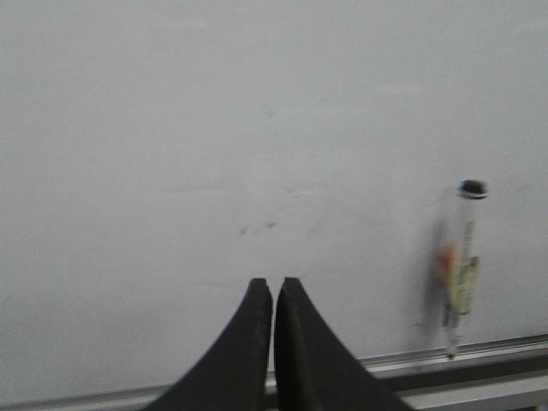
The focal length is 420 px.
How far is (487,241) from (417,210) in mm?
63

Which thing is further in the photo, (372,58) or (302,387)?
(372,58)

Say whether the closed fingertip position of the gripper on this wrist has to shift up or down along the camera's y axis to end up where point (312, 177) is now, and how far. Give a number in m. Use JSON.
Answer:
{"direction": "up", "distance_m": 0.040}

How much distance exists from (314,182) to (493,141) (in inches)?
4.68

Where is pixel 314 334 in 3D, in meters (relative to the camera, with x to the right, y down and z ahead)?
(0.008, 0.029, 0.084)

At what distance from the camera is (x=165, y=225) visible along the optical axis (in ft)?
0.828

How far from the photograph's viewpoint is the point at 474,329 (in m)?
0.327

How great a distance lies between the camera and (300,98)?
0.805 ft

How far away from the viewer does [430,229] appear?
28.5 centimetres

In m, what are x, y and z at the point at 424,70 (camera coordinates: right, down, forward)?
(0.088, -0.070, 0.251)

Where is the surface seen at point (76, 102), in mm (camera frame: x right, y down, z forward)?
(-108, -47, 232)

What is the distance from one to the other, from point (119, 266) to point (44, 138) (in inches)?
3.33

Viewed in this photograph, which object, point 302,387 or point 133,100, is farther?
point 133,100

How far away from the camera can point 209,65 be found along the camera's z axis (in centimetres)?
23.7

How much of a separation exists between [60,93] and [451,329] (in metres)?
0.287

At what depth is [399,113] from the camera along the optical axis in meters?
0.256

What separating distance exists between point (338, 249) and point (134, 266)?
129mm

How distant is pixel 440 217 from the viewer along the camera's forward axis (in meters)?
0.284

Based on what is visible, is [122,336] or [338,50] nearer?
[338,50]

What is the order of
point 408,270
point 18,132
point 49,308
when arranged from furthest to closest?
point 408,270 → point 49,308 → point 18,132

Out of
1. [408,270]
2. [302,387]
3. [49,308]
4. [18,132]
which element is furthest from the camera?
[408,270]

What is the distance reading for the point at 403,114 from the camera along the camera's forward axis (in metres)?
0.256

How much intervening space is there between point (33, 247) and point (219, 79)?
143mm

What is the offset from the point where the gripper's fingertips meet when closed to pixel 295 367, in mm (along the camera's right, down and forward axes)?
(4, -2, -43)

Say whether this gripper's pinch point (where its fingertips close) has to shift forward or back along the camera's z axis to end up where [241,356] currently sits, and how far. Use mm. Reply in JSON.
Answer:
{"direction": "back", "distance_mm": 41}

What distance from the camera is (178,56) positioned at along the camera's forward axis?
234 mm

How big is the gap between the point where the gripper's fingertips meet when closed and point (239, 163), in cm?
14.2
